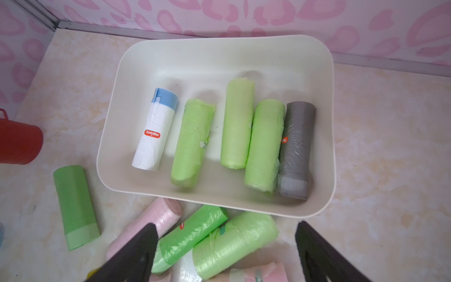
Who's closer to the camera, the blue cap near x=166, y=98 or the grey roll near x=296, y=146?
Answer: The grey roll.
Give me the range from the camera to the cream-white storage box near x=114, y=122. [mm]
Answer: About 289mm.
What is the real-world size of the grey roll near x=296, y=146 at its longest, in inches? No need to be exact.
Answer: Around 6in long.
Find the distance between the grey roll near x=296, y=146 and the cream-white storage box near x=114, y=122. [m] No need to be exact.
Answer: Roughly 0.32m in a straight line.
